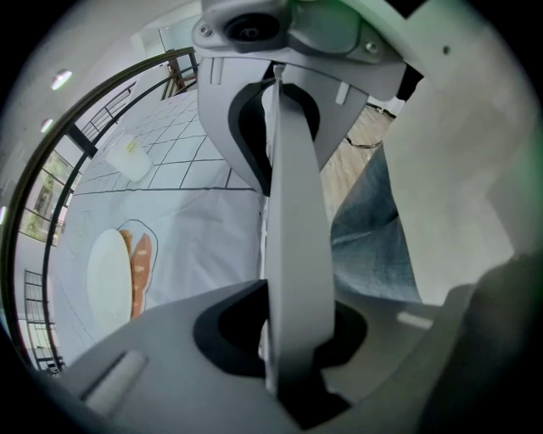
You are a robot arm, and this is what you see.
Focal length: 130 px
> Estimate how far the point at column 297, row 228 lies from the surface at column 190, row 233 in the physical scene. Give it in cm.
12.2
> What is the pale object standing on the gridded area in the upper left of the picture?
It appears to be a white, cup-like container.
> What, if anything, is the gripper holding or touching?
A long, flat, pale grey or white object.
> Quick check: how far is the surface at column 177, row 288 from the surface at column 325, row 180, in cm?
117.5
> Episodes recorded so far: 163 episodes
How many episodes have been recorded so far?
163 episodes
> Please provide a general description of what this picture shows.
A fisheye view past the grey and black parts of a gripper shows a white surface with a grid of dark lines, a white rounded object beside a printed orange-brown design, and a person's denim-clad leg on the right.
